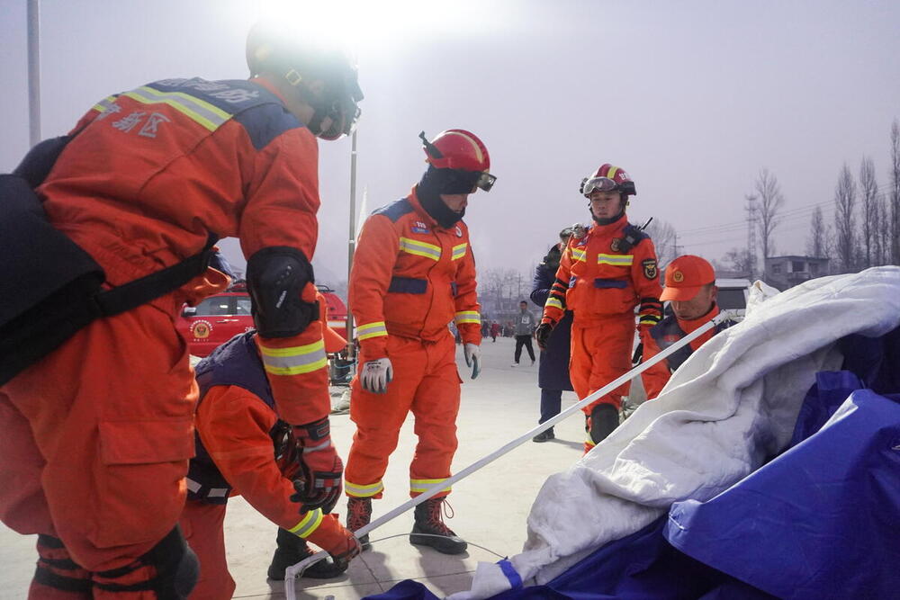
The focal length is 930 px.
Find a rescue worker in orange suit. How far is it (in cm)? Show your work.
Pixel: (417, 331)
Endpoints: (363, 547), (442, 133)
Size in the image = √((442 − 363)² + (547 − 133)²) = 421 px
Actual size ≈ 169.8 cm
Distance from the camera = focal length × actual size / size in the image = 930 × 169.8 / 421 = 375.1 cm
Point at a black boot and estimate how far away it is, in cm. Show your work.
Pixel: (297, 554)
Endpoints: (275, 550), (342, 572)
Size in the image = √((342 − 275)² + (572 − 550)²) = 71 px
Actual size ≈ 24.7 cm
Distance from the camera = focal length × actual size / size in the image = 930 × 24.7 / 71 = 323.5 cm
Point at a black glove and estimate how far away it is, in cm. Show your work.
Pixel: (318, 468)
Endpoints: (315, 421), (323, 512)
Size in the image = √((323 − 315)² + (512 − 421)²) = 91 px
Actual size ≈ 23.3 cm
Distance from the camera = focal length × actual size / size in the image = 930 × 23.3 / 91 = 238.1 cm
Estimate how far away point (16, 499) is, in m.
2.129
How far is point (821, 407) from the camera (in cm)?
231.4
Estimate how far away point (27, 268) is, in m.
2.023
